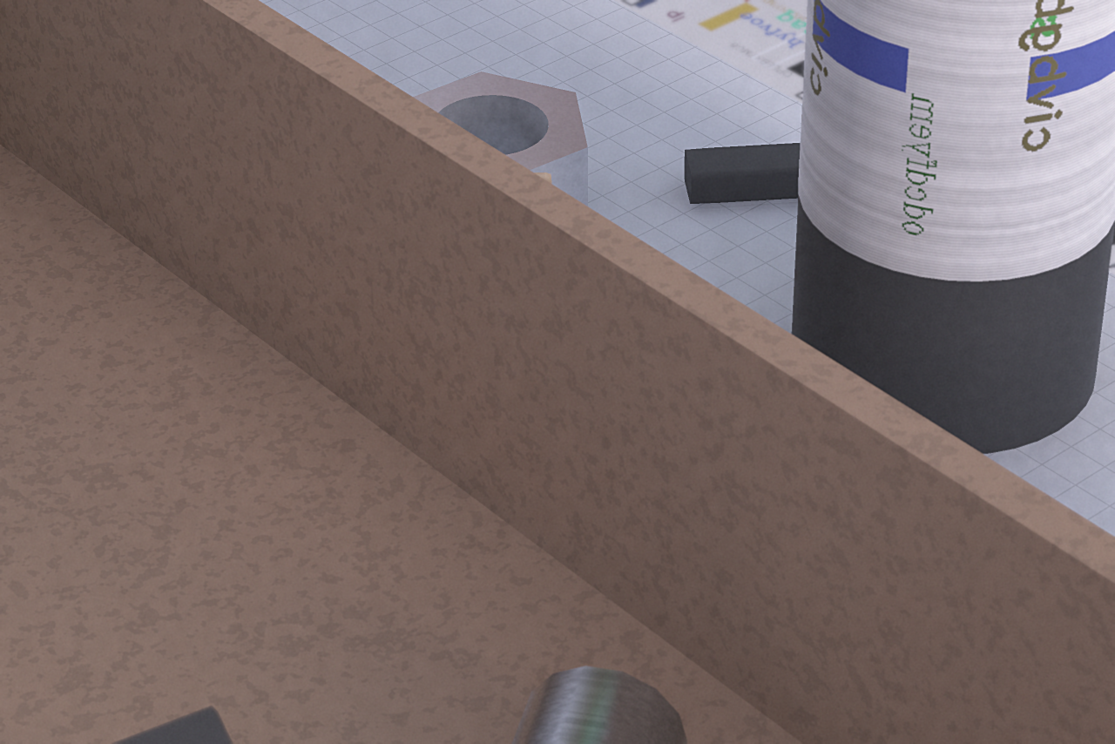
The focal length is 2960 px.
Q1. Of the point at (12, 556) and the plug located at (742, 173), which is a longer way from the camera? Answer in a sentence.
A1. The plug located at (742, 173) is farther.

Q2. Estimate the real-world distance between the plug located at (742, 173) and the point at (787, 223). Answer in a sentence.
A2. That's roughly 1.4 cm.

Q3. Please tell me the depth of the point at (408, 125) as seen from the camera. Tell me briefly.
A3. Roughly 51.4 cm.

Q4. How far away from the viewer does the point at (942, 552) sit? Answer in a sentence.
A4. It's roughly 44.2 cm from the lens.

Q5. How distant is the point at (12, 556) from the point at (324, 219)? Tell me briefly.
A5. About 8.4 cm.

